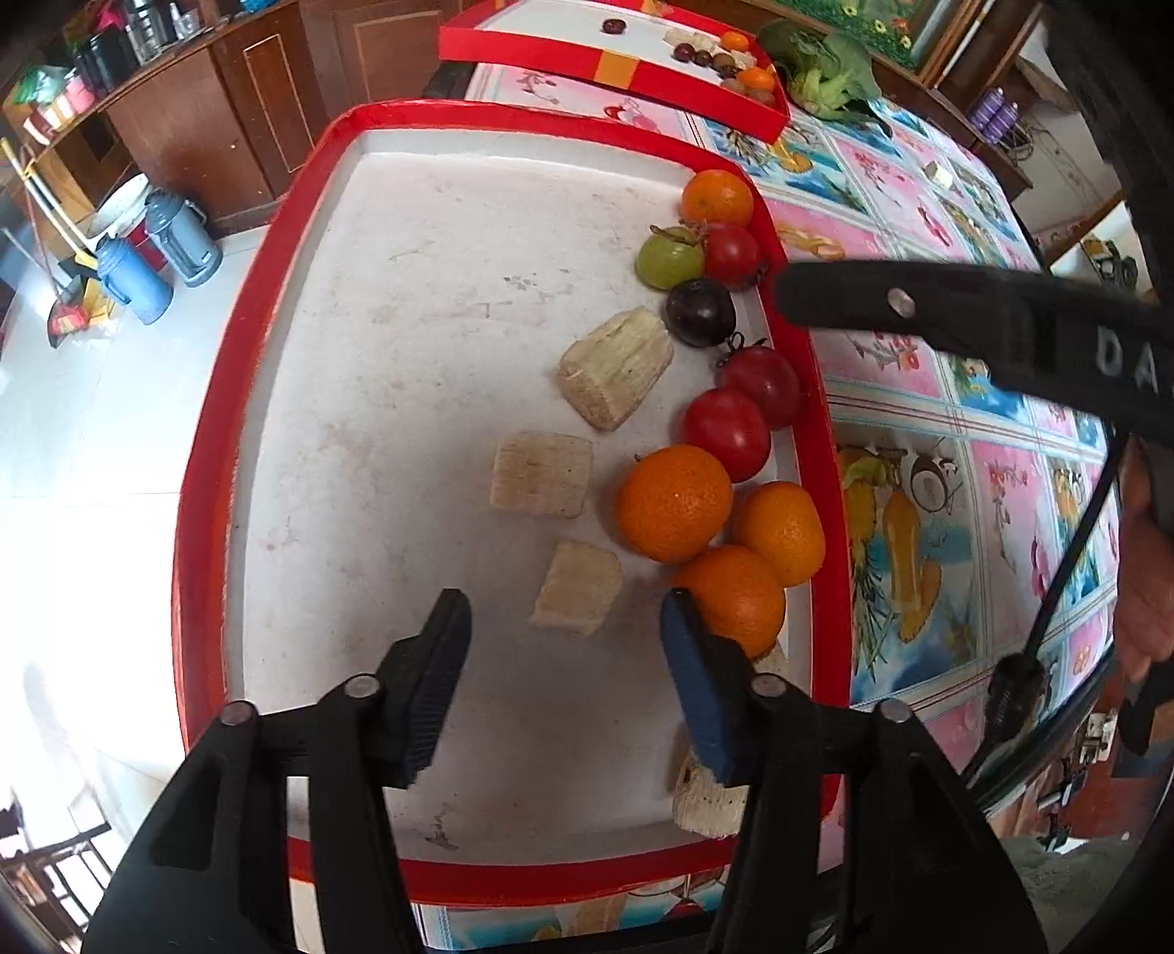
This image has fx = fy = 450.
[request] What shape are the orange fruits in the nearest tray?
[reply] Round, like balls
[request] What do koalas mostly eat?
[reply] Eucalyptus leaves
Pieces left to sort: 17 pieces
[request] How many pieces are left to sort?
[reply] There are 17 pieces left to sort.
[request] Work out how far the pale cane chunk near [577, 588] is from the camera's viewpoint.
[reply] roughly 11.5 cm
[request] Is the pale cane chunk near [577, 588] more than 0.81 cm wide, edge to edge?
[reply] yes
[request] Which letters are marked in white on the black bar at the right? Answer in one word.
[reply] DA
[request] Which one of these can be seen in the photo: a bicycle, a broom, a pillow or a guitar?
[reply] Broom
